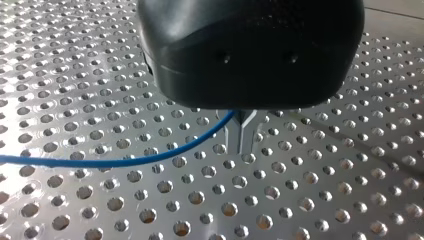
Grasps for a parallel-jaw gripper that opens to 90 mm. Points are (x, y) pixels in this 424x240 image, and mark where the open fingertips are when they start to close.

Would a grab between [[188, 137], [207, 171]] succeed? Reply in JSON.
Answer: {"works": true}

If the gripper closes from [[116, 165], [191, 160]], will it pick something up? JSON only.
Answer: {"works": false, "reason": "finger_hits_object"}

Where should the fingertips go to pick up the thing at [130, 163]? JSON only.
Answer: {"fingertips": [[161, 133], [165, 191]]}

